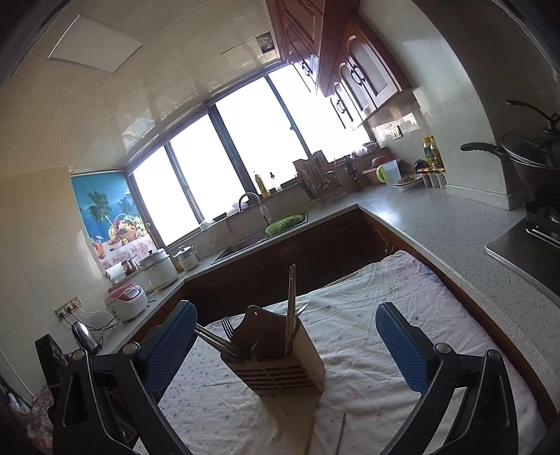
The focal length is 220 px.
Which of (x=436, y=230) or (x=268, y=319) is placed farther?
(x=436, y=230)

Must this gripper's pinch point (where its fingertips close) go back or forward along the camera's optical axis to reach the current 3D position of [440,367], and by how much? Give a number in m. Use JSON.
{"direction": "back", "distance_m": 0.079}

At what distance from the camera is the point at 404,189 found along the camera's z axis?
105.8 centimetres

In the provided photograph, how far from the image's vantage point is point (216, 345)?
338mm

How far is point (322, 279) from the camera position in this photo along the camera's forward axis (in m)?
1.504

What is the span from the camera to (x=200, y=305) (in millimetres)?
1650

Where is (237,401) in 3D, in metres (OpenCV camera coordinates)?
(-0.102, 0.349, 0.360)

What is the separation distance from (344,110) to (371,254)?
112.8 cm

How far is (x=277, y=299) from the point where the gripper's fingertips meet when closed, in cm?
150.9

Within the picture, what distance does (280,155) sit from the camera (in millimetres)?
2016

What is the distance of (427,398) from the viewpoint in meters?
0.040

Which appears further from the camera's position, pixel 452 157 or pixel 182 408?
pixel 452 157

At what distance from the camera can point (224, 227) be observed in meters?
2.042

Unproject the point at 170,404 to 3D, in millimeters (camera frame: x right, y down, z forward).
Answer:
(-304, 441, 389)

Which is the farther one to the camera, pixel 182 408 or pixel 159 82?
pixel 159 82

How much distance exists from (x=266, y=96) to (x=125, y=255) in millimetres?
2181

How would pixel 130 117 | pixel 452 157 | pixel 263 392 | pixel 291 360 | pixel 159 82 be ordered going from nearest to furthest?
pixel 291 360 → pixel 263 392 → pixel 452 157 → pixel 159 82 → pixel 130 117

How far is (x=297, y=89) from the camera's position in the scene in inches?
70.95

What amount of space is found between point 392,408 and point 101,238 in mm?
2325

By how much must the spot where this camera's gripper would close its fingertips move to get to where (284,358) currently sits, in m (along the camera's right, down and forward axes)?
(0.000, 0.150, 0.172)

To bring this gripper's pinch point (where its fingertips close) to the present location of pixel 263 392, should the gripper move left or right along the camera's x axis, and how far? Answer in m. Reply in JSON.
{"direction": "left", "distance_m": 0.044}

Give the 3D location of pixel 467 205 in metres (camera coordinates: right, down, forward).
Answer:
(0.622, -0.116, 0.529)

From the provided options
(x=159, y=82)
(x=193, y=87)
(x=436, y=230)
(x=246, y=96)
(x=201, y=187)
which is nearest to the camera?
(x=436, y=230)

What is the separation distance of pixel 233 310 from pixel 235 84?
2.212 m

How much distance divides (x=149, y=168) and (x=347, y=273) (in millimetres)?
2443

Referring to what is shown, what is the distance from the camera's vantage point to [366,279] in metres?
0.582

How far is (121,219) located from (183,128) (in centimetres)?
121.0
